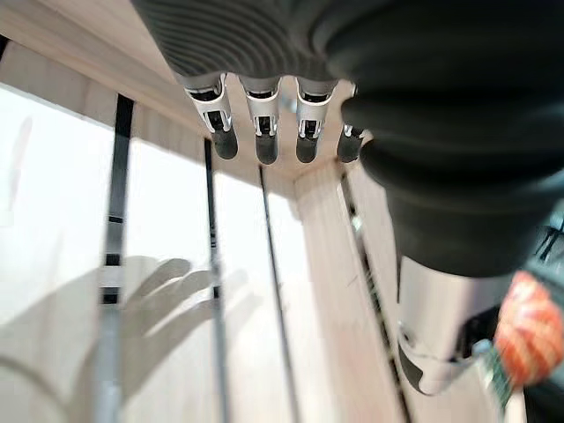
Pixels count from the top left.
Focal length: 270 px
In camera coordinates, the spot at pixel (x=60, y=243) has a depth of 0.183 m.
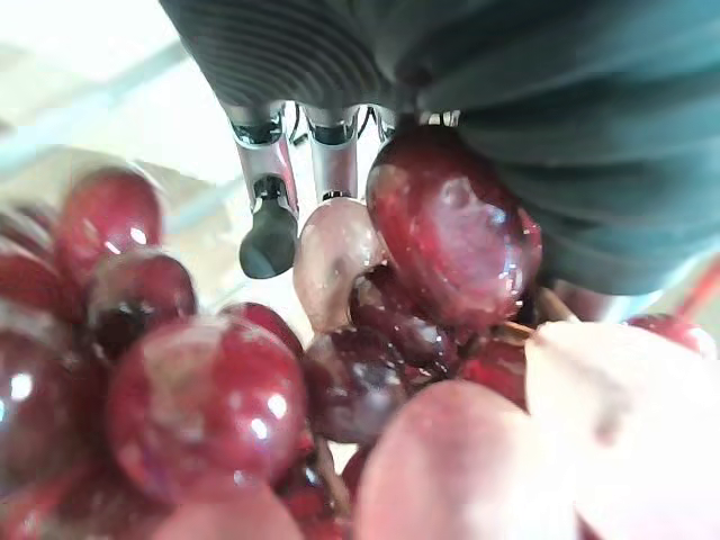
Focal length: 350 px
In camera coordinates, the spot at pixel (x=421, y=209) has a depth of 0.067 m.
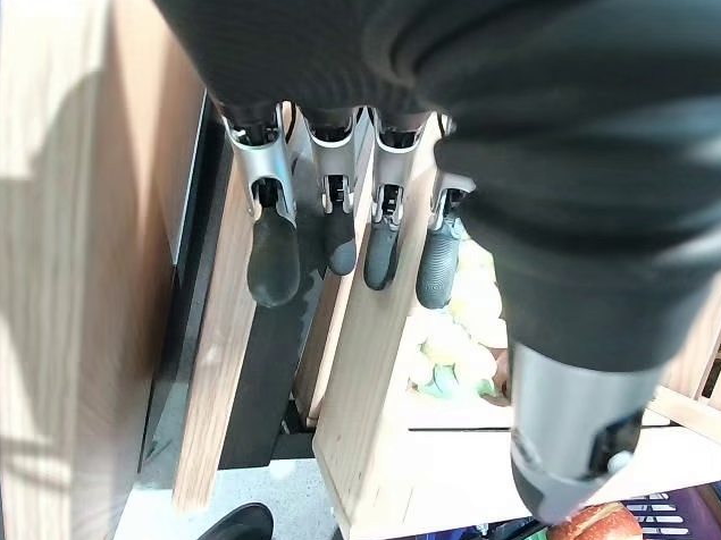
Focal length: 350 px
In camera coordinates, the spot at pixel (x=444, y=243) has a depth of 0.137 m.
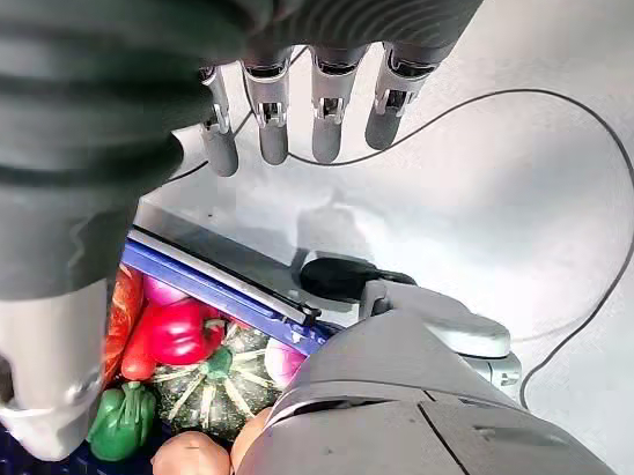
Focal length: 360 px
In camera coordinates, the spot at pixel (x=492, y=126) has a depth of 0.598 m.
